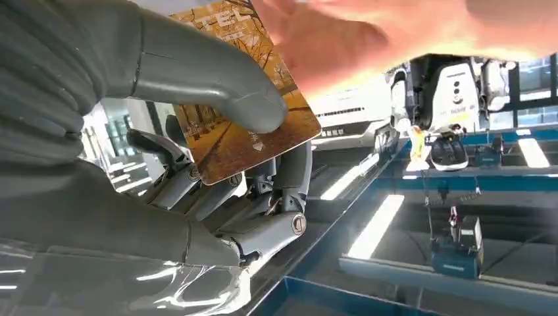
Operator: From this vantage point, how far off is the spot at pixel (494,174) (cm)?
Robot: 330.2 cm
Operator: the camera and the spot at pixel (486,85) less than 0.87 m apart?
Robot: nope
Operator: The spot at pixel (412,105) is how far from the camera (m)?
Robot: 1.713 m
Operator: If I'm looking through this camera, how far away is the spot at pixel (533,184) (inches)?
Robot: 123.0 in
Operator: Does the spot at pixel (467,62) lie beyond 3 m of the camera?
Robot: nope
